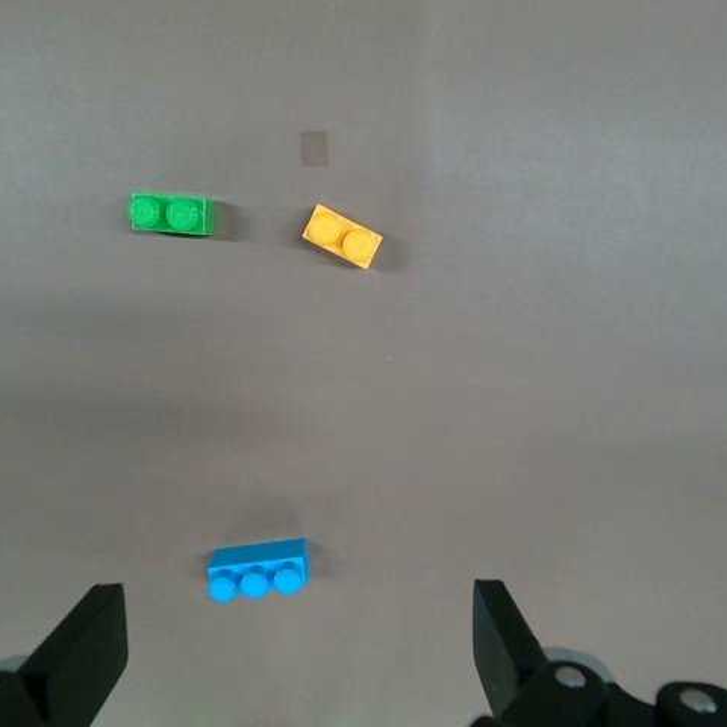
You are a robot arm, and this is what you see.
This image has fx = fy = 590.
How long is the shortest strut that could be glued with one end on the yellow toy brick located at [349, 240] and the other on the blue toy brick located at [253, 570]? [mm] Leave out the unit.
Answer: 278
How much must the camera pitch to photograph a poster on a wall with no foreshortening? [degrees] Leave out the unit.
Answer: 78
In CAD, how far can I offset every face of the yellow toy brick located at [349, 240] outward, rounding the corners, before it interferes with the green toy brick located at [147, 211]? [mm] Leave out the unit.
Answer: 81
